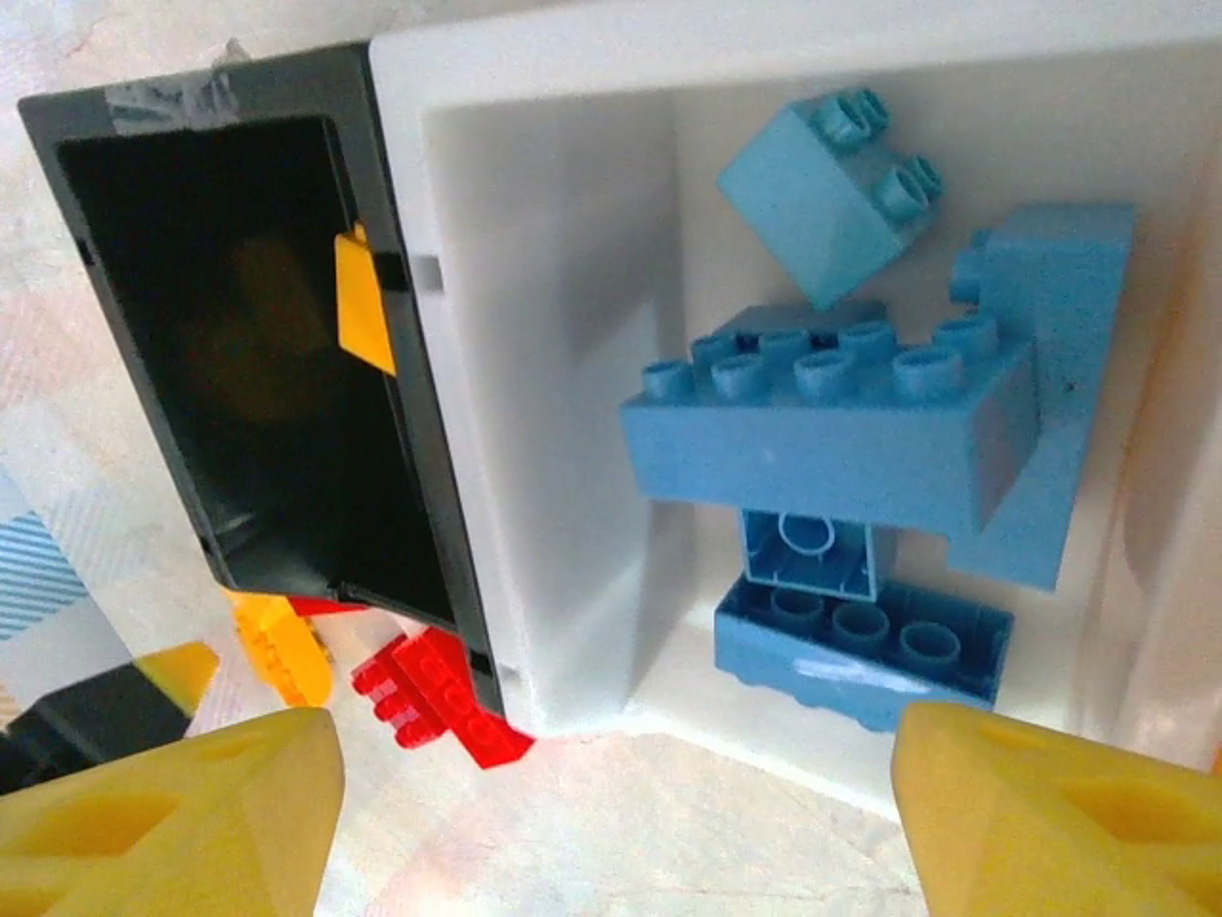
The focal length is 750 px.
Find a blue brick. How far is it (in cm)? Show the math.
Pixel: (837, 205)
Endpoints: (776, 115), (891, 258)
Apparent size = √((891 - 776)² + (258 - 115)²) = 184 px
Actual size ≈ 3.1 cm
Distance from the camera = focal length × actual size / apparent size = 750 × 3.1 / 184 = 12.6 cm
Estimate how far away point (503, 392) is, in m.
0.139
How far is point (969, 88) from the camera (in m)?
0.137
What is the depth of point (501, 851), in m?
0.402
